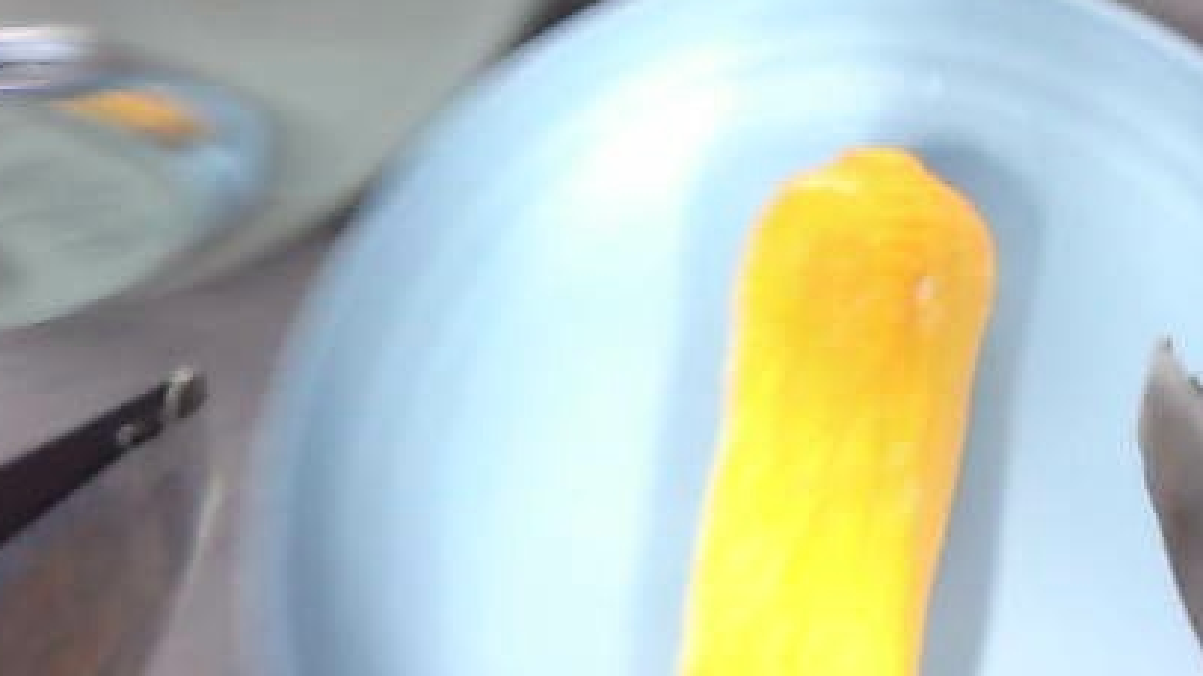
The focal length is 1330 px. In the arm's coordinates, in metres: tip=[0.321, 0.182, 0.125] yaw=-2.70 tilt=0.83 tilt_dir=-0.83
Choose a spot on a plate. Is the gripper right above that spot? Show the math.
Plate: at (484, 455)
Going straight down, the gripper lands at: (843, 523)
Error right in the image: about -0.076 m
Error up in the image: about 0.019 m
Image right, in the arm's axes = (cos(yaw), sin(yaw)) = (cos(-2.70), sin(-2.70)) = (-0.904, -0.427)
Image up, in the arm's axes = (-sin(yaw), cos(yaw)) = (0.427, -0.904)
Move = error right * image right + error up * image up = -0.076 * (-0.904, -0.427) + 0.019 * (0.427, -0.904) = (0.077, 0.015) m
Goal = tip + move = (0.321, 0.182) + (0.077, 0.015) = (0.398, 0.197) m
Distance to move = sqrt(0.077^2 + 0.015^2) = 0.078 m
Lined up (within 0.02 m)? 0.078 >= 0.02, so no
